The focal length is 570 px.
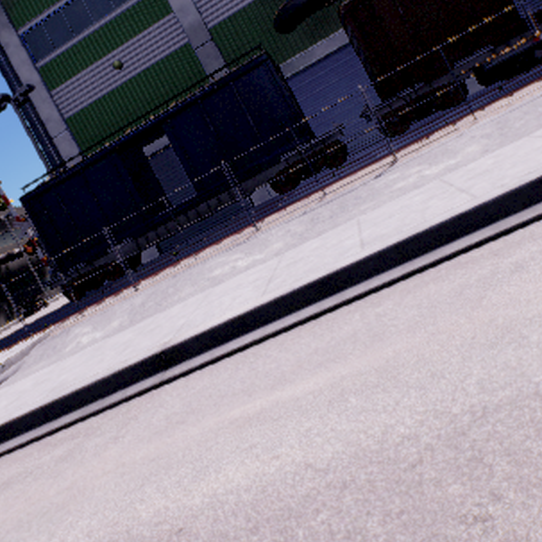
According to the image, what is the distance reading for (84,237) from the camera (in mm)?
21647

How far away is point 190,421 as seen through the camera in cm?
476

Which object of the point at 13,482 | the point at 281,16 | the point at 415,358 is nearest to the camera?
the point at 415,358

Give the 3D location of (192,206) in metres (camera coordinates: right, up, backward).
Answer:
(-2.98, 2.43, -20.70)

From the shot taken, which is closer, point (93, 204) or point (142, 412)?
point (142, 412)

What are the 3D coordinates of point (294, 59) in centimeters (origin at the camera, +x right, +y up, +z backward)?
(89, 909, -2410)

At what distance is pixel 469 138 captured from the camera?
43.6 feet

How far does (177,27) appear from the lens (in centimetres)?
2426

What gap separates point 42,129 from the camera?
26.8 meters

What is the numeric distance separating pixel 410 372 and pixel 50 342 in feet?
48.6

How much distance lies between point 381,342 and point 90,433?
320 centimetres

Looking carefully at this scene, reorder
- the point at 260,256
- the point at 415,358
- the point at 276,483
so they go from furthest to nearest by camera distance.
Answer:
the point at 260,256
the point at 415,358
the point at 276,483

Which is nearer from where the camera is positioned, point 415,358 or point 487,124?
point 415,358

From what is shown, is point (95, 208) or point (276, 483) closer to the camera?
point (276, 483)

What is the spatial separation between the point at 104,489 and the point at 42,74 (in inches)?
1012

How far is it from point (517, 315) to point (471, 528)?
1.81m

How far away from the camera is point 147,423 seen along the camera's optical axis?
5245 mm

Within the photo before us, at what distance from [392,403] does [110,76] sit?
25.1 meters

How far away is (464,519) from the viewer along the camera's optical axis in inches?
92.5

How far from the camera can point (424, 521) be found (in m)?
2.44

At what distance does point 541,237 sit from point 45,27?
26.3 m

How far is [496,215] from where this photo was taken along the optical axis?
576 centimetres

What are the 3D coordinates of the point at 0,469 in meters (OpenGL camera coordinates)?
(-2.98, -2.16, -6.15)
